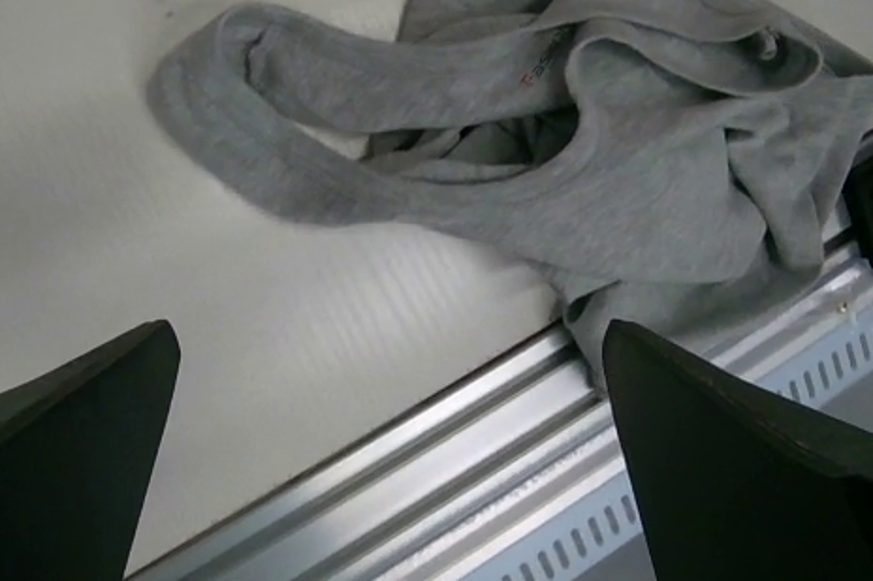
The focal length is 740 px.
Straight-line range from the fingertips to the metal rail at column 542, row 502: 26.1 cm.
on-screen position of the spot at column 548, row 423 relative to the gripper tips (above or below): Below.
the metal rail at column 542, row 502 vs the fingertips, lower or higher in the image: Lower.
